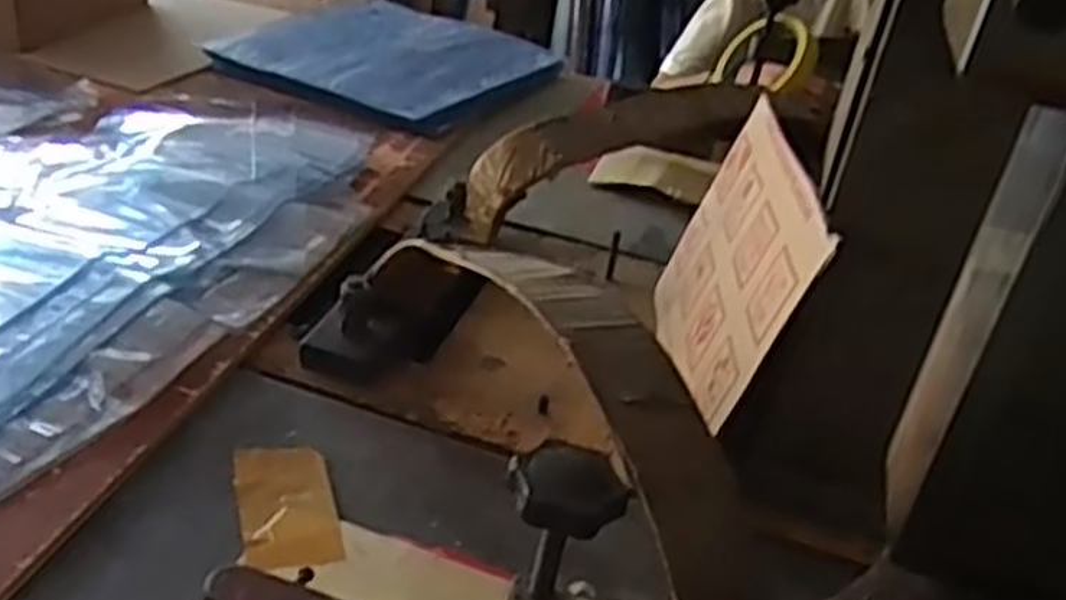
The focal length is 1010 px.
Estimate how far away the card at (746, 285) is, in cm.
62.9
